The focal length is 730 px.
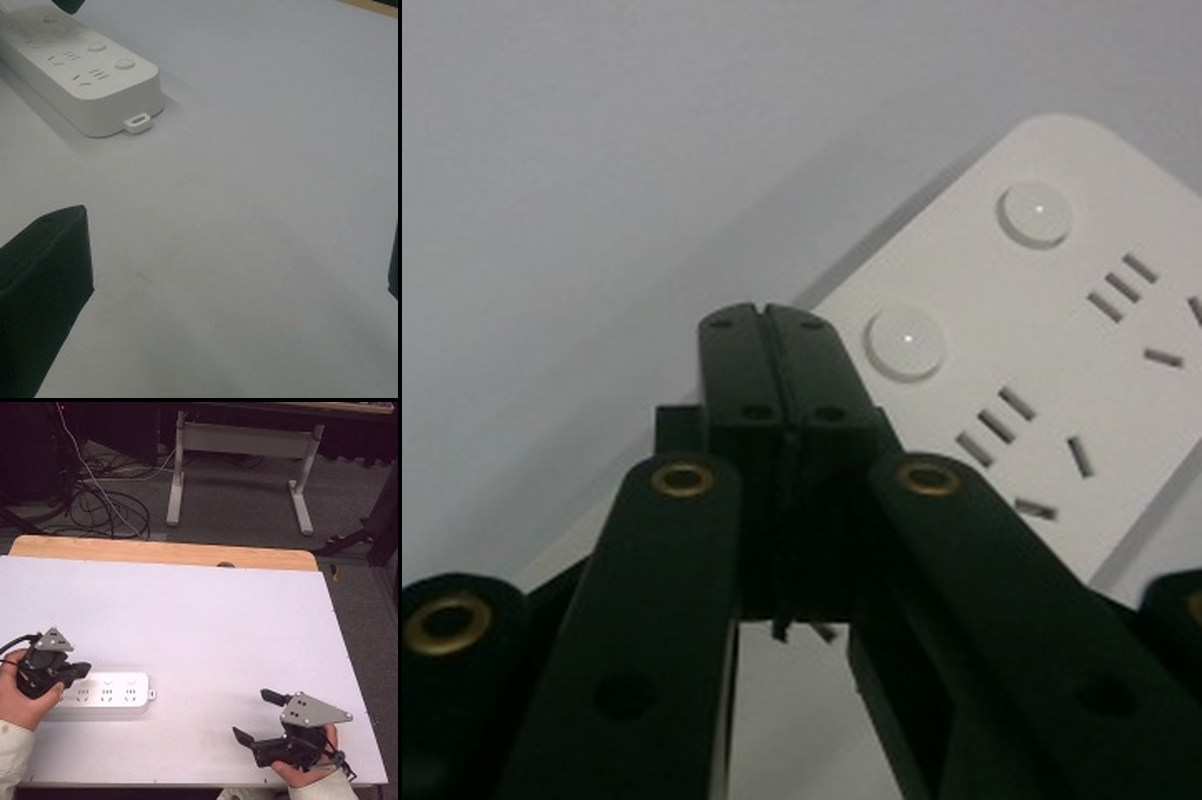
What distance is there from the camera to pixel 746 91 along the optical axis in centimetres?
19.5

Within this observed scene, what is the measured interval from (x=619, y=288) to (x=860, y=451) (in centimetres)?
10.2

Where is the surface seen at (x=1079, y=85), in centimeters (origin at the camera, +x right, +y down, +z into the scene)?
(7.8, -8.9, 21.5)

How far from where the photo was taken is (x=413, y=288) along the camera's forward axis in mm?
158

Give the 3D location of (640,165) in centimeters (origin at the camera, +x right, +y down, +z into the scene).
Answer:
(-4.1, -6.0, 18.1)

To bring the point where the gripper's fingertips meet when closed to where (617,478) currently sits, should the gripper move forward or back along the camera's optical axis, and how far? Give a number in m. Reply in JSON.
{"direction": "forward", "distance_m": 0.039}

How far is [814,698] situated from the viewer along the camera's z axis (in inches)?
4.46

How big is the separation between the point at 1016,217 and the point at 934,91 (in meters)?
0.072

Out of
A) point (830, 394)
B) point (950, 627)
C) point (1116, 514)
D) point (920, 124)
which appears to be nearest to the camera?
point (950, 627)

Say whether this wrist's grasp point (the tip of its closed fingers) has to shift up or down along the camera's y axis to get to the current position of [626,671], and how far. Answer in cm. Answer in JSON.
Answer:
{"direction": "down", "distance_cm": 1.8}

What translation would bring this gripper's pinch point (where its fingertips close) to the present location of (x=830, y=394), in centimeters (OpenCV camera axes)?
(0.8, -0.3, -2.2)

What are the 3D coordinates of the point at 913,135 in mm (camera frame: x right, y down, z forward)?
(29, -71, 199)

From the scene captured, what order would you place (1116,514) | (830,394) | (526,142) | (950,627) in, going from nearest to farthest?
(950,627) → (830,394) → (1116,514) → (526,142)

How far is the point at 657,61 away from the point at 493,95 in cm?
4.5

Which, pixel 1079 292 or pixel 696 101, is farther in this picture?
pixel 696 101

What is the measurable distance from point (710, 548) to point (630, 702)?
17mm

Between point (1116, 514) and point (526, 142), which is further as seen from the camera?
point (526, 142)

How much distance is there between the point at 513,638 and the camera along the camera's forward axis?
5.7 cm

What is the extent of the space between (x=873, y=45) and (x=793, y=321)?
13.3 centimetres

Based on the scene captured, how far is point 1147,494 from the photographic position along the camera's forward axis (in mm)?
138

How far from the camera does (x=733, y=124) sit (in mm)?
190

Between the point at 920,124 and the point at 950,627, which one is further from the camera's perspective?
the point at 920,124

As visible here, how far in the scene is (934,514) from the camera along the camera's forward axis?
73 mm

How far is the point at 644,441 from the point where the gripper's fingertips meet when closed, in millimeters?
53

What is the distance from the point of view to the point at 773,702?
11.3 cm

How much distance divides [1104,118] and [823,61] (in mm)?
79

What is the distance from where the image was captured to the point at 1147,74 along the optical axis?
0.221 metres
